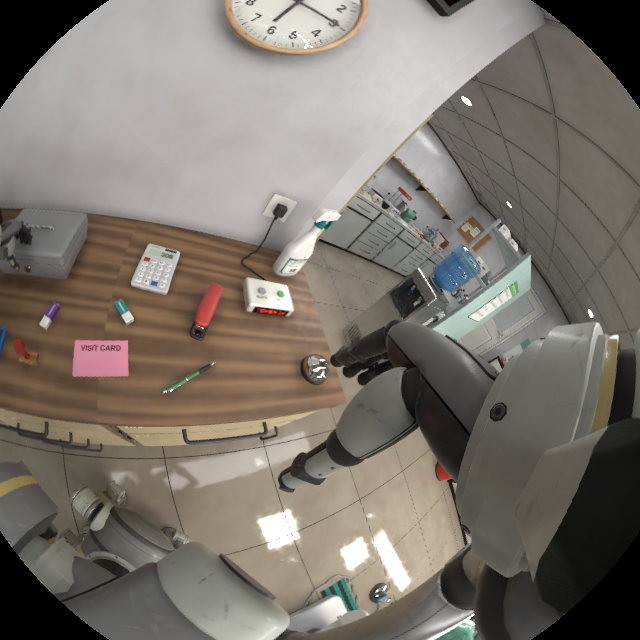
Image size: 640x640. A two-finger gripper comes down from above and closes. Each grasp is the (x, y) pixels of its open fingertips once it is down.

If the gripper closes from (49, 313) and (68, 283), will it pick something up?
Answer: No

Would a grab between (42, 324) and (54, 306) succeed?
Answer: No

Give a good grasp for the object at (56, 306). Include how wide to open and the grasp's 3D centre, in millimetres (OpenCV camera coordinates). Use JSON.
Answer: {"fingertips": [[39, 331], [60, 301]], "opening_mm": 85, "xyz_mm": [-564, -9, 239]}

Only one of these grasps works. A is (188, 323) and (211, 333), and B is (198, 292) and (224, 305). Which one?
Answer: B

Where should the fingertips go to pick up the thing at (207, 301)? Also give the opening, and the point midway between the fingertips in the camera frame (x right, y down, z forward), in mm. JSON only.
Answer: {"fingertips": [[196, 303], [218, 312]], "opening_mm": 56, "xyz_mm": [-261, -28, 491]}

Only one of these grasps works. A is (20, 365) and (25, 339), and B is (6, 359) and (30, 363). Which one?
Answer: A

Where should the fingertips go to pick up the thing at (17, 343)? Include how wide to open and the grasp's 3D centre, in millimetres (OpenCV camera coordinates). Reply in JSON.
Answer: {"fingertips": [[22, 367], [24, 338]], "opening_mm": 58, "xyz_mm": [-538, 60, 155]}

